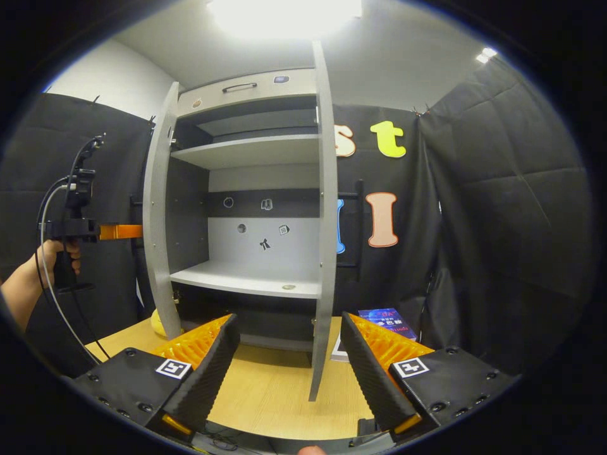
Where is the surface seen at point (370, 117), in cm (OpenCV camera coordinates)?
(35.8, -64.3, 86.4)

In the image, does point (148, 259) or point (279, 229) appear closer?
point (148, 259)

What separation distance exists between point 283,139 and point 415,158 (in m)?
0.73

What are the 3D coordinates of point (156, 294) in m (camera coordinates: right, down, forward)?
(-0.402, 0.208, 0.420)

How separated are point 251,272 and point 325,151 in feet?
1.82

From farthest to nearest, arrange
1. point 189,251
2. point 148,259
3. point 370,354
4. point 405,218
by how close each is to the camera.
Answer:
point 405,218 > point 189,251 > point 148,259 > point 370,354

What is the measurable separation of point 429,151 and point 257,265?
0.98 meters

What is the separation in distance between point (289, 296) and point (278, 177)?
45.1cm

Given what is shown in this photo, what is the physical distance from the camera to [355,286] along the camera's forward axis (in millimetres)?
923

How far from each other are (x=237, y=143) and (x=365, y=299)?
3.046ft

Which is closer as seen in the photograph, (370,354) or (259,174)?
(370,354)

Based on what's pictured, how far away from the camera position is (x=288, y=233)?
27.74 inches

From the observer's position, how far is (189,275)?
1.779 ft

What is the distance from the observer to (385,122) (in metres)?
0.85

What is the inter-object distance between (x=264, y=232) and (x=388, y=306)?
29.48 inches

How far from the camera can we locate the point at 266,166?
694 mm

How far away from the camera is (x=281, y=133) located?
2.194 feet

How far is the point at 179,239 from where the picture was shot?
0.57m

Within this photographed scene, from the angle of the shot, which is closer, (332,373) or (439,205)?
(332,373)

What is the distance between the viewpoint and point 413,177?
848 mm

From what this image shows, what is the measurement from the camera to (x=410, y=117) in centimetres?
81.6

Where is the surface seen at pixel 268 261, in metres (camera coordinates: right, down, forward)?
(-0.127, 0.140, 0.717)

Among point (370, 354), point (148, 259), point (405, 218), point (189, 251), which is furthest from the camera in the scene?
point (405, 218)
